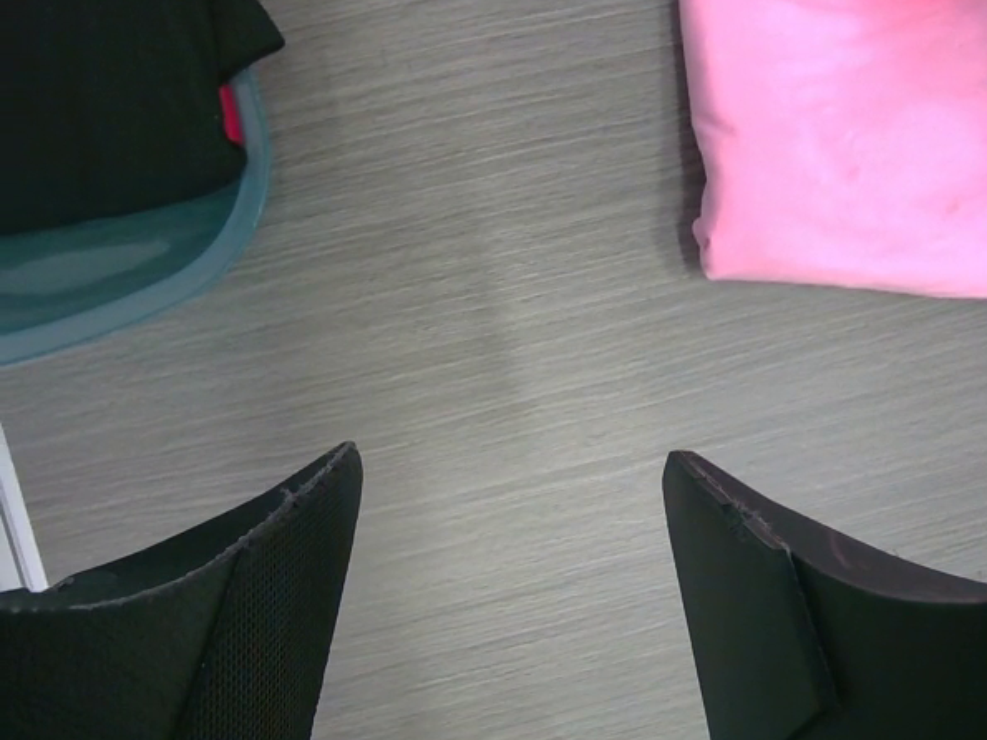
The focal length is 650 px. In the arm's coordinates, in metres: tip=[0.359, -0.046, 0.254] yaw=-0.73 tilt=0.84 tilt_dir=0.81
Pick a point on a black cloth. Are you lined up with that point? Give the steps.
Black cloth: pixel (116, 65)
Where the gripper would land if lowered straight down: (505, 396)
Gap right in the image ≈ -0.175 m
Gap up in the image ≈ 0.153 m
Image right, in the arm's axes = (cos(yaw), sin(yaw)) = (cos(-0.73), sin(-0.73)) = (0.745, -0.667)
Image up, in the arm's axes = (-sin(yaw), cos(yaw)) = (0.667, 0.745)
Move = gap right · image right + gap up · image up = -0.175 · (0.745, -0.667) + 0.153 · (0.667, 0.745) = (-0.028, 0.231) m
Target = tip + move = (0.359, -0.046) + (-0.028, 0.231) = (0.331, 0.185) m
Distance to move = √((-0.028)² + 0.231²) = 0.233 m
Lined up (within 0.02 m)? 0.233 ≥ 0.02, so no
